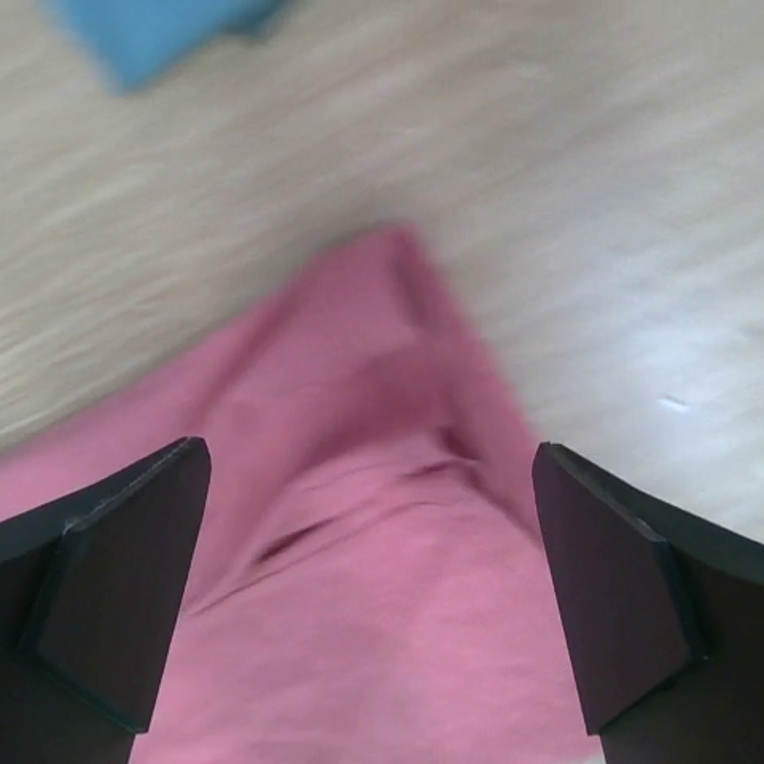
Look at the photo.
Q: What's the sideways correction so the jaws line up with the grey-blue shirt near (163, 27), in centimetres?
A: Probably 7.7 centimeters to the left.
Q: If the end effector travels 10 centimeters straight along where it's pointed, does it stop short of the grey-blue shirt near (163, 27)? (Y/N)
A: Y
